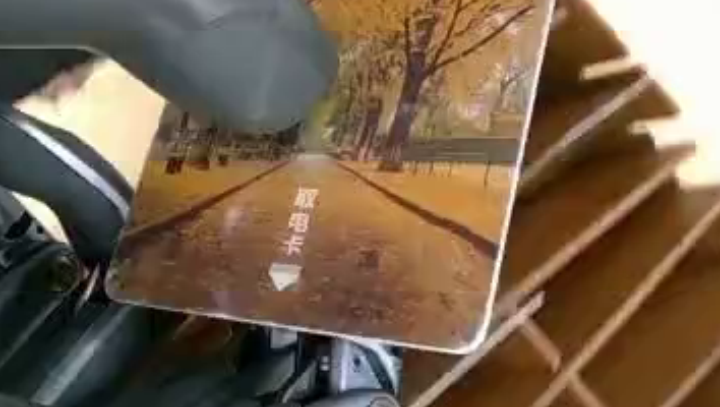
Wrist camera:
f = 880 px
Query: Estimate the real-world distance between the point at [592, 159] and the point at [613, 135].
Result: 1.1 centimeters
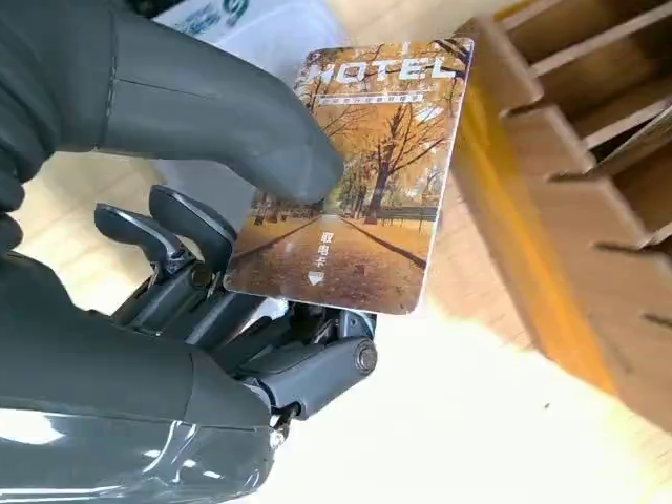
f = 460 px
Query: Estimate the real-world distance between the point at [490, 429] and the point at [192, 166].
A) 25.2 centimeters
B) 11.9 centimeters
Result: A)
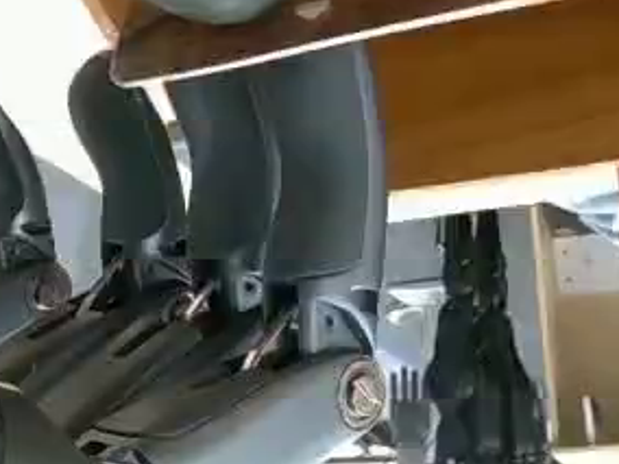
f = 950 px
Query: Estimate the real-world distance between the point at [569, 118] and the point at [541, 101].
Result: 0.6 centimeters
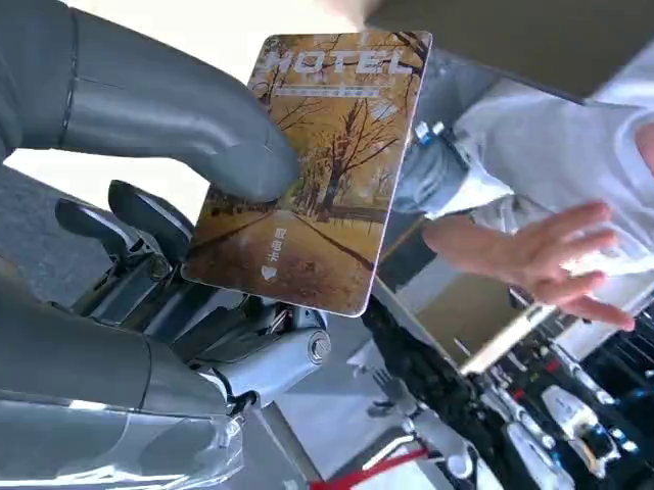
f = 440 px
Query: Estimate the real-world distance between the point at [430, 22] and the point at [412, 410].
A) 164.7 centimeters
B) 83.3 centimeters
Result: A)
